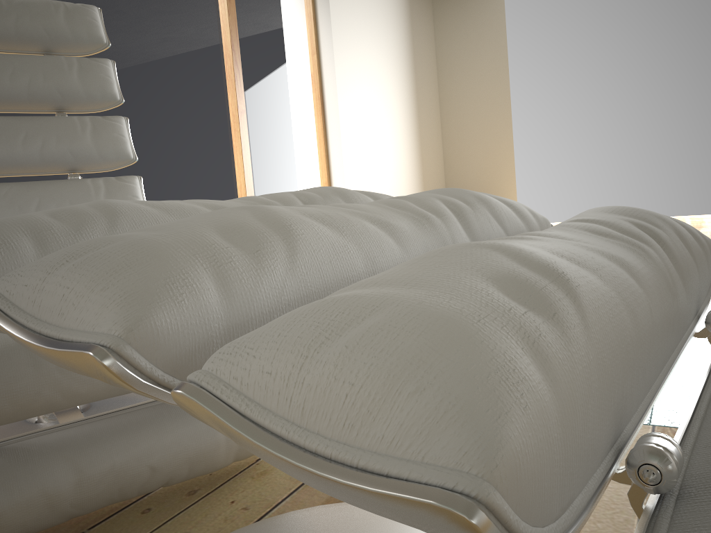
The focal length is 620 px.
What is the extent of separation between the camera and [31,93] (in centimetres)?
140

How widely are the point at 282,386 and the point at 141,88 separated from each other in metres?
3.24

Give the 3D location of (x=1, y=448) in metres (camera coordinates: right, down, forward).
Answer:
(-0.46, 0.26, 0.80)

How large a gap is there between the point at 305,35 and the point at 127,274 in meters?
4.49

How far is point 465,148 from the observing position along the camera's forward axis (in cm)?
630

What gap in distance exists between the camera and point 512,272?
0.85ft

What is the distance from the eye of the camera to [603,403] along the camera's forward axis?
9.7 inches

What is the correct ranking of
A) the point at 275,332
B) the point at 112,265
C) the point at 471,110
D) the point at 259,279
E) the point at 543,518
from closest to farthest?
1. the point at 543,518
2. the point at 275,332
3. the point at 112,265
4. the point at 259,279
5. the point at 471,110

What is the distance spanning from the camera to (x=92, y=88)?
1472 mm

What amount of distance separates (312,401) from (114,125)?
1.43m

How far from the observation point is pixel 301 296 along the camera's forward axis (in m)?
0.34

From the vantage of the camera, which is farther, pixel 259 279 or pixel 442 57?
pixel 442 57

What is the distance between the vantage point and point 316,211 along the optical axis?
41 cm

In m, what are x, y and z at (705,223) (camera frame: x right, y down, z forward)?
(2.57, -0.18, 4.52)

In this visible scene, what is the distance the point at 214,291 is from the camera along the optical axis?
0.29 m

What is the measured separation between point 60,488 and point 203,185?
112 inches

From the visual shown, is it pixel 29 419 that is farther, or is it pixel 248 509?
pixel 29 419

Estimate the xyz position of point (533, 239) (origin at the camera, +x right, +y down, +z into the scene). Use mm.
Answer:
(99, -5, 342)

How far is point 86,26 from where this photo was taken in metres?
1.52

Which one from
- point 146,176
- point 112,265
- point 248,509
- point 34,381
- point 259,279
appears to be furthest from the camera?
point 146,176

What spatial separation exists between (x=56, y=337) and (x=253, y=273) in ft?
0.31

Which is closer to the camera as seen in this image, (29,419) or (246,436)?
(246,436)

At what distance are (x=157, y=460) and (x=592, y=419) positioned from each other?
772mm
